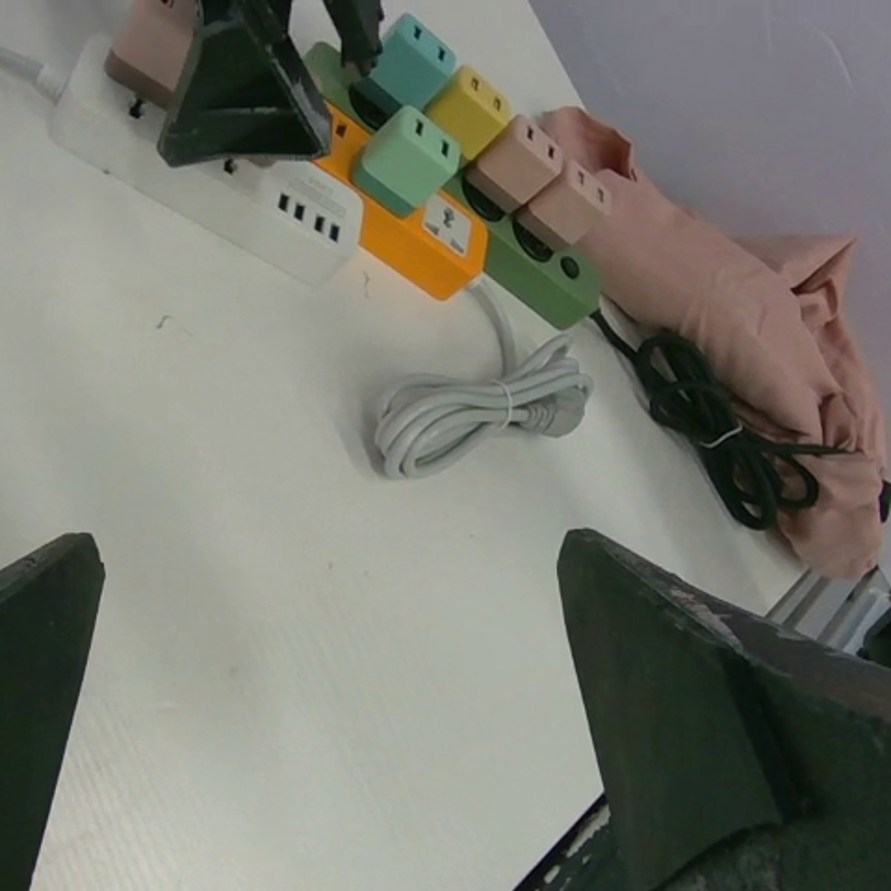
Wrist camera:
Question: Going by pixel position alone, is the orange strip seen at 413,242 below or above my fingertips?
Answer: Above

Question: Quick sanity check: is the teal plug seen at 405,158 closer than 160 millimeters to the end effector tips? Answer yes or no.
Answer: No

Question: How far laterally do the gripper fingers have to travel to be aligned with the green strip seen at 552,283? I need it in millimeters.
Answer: Right: 144 millimeters

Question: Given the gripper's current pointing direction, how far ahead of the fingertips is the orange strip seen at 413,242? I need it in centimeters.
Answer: Approx. 30.1 centimeters

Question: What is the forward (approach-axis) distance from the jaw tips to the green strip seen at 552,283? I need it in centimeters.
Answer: Approx. 33.6 centimeters

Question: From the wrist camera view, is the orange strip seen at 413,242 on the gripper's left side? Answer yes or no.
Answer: No

